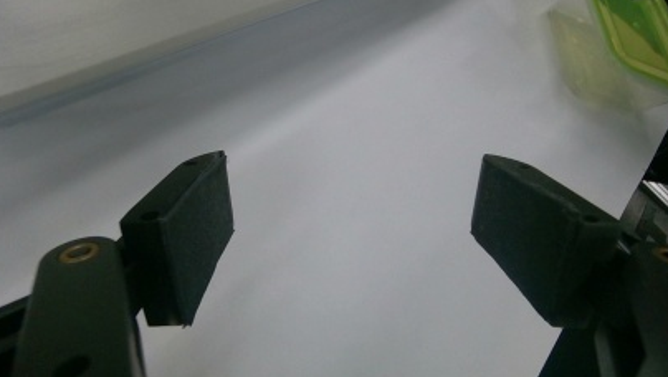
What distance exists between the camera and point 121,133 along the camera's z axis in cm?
18.1

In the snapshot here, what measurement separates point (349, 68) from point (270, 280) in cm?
15.9

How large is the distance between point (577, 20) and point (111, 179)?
1.602 ft

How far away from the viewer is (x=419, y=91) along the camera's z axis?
0.890ft

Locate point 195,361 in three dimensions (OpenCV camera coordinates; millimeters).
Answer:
(-59, 74, 153)

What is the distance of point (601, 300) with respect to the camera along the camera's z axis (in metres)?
0.08

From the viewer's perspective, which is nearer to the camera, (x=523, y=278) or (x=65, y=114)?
(x=523, y=278)

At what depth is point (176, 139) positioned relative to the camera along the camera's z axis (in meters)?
0.19

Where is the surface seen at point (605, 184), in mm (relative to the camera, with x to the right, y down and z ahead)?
(228, -4, 302)

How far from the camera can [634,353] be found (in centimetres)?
6.4

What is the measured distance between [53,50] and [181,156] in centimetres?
7.8

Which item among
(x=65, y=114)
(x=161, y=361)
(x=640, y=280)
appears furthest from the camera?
(x=65, y=114)

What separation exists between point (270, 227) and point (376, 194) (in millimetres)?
69

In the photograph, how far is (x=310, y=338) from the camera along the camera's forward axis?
17.3 centimetres

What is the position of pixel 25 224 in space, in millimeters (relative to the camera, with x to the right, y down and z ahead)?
(-133, 15, 151)

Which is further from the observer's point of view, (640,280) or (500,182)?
(500,182)

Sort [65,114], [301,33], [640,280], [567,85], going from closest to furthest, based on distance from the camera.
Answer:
1. [640,280]
2. [65,114]
3. [301,33]
4. [567,85]

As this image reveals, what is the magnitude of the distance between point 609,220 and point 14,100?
225 millimetres

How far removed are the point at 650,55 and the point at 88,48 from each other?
1.433 feet

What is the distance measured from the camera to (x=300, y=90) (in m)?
0.23

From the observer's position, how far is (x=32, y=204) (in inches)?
6.10

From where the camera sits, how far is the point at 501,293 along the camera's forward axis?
222 millimetres

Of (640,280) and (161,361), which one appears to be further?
(161,361)
